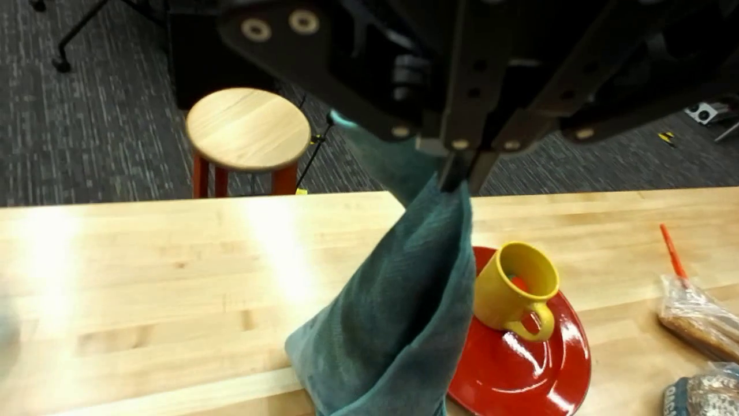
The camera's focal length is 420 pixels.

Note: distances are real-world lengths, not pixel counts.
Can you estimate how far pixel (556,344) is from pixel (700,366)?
212 mm

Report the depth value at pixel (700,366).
529 mm

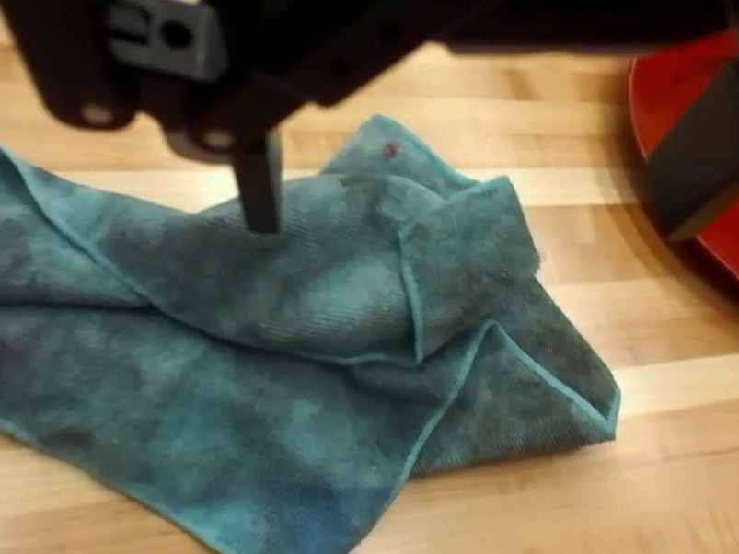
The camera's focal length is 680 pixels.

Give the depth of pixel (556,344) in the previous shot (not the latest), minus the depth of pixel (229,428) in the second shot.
256 mm

